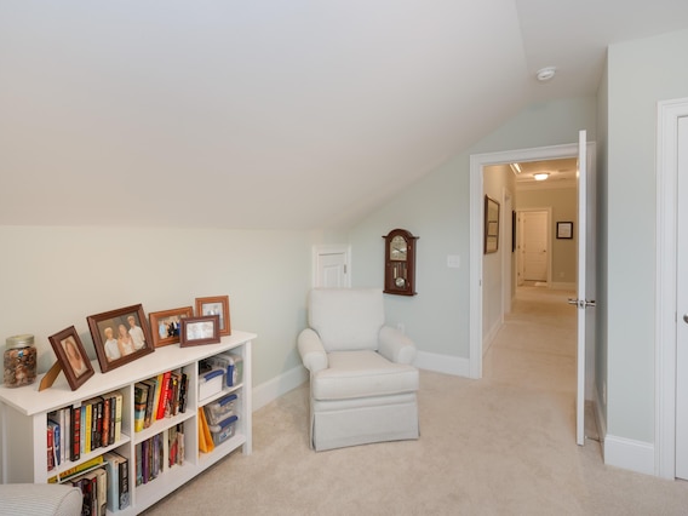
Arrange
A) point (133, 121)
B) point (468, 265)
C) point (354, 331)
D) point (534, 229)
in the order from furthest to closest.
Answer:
point (534, 229) → point (468, 265) → point (354, 331) → point (133, 121)

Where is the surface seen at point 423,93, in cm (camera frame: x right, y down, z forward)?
(44, -92, 216)

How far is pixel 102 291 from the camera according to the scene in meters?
1.89

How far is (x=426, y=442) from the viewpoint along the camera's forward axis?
2363 mm

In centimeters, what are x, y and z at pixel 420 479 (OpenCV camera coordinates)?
(40, 115, 201)

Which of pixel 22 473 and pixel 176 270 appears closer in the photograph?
pixel 22 473

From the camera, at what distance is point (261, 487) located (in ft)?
6.35

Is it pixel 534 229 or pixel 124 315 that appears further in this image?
pixel 534 229

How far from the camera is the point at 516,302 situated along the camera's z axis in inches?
288

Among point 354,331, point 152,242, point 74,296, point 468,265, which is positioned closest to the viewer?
point 74,296

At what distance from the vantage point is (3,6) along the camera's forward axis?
914 millimetres

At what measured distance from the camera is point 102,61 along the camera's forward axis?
113cm

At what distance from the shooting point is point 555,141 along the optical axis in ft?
10.1

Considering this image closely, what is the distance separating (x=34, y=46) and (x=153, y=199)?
2.89 feet

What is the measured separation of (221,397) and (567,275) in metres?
8.91

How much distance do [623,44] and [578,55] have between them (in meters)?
0.24

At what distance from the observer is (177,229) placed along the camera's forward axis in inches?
89.2

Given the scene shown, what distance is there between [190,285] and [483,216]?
9.13 ft

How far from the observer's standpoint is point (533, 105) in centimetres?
315

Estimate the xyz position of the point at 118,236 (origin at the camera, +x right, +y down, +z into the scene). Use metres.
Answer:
(-1.15, -0.11, 1.96)

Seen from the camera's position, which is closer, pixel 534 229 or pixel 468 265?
pixel 468 265

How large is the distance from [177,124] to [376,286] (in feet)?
8.94

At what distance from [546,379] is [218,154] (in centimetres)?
333
